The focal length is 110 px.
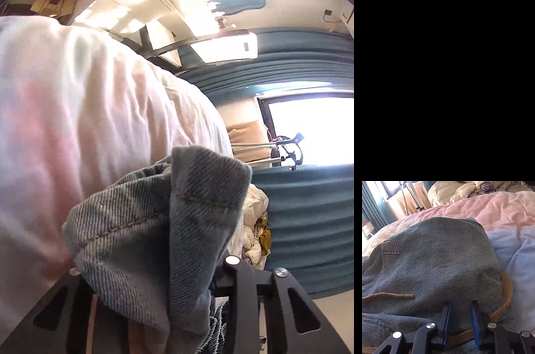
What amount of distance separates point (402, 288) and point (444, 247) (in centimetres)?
7.5

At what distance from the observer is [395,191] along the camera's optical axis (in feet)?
4.102

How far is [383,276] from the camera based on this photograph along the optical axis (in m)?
0.155

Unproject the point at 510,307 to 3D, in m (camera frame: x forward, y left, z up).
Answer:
(0.108, -0.070, -0.045)

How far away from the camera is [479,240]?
0.155 m

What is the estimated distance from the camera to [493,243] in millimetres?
200

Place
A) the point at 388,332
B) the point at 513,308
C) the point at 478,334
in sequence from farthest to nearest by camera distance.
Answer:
the point at 513,308
the point at 388,332
the point at 478,334

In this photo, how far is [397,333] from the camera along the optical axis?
6.7 centimetres

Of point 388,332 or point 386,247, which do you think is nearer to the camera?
point 388,332

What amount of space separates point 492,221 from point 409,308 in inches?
10.26

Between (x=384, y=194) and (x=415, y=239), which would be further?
(x=384, y=194)

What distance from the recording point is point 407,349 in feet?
0.203

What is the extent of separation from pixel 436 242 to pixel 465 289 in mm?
76

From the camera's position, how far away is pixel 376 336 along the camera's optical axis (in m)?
0.084

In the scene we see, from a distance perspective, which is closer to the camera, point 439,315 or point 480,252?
point 439,315

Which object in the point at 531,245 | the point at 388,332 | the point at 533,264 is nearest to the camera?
the point at 388,332

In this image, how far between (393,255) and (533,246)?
24.6 centimetres

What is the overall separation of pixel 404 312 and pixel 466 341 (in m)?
0.073

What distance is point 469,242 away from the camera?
0.150m

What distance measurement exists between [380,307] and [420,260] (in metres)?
0.083

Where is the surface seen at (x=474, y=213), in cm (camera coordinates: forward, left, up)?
(30.7, -7.3, 16.5)

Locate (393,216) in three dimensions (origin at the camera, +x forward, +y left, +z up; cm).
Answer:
(142.5, 83.6, 76.9)

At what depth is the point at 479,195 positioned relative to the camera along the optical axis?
71.6 centimetres
